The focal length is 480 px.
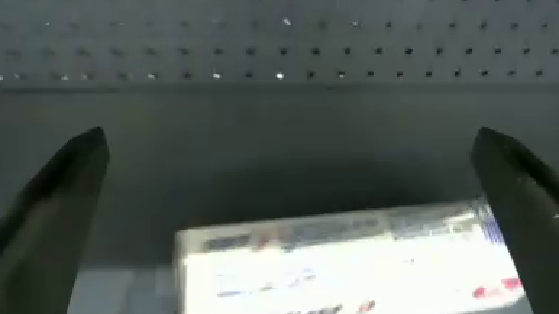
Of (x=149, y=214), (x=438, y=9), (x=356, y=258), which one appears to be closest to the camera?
(x=356, y=258)

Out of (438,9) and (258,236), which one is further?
(438,9)

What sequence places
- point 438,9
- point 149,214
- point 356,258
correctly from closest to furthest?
point 356,258
point 149,214
point 438,9

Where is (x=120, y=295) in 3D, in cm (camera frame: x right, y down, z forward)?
(-9.4, 8.3, 27.4)

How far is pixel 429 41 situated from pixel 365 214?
20.4cm

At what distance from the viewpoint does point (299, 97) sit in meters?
0.40

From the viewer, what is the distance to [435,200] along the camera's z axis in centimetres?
34.0

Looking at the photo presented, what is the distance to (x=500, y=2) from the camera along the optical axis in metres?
0.37

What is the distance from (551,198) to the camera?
10.1 cm

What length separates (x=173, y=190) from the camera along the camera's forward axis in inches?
12.89

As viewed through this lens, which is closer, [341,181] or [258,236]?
[258,236]

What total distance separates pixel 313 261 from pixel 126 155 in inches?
7.15

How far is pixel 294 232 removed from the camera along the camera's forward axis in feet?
0.78

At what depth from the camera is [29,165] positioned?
33.3 cm

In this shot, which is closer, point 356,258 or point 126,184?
point 356,258

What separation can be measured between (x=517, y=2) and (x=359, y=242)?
0.842ft

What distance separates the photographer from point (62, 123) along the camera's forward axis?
36.3 centimetres

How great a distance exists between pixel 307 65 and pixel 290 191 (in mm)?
119

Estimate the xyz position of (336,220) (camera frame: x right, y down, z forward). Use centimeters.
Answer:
(3.0, 3.3, 24.6)

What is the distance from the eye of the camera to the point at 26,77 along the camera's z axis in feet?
1.24

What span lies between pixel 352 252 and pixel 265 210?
10.2 cm

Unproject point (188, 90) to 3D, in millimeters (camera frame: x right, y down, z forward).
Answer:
(-77, -56, 396)

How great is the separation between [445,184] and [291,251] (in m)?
0.17
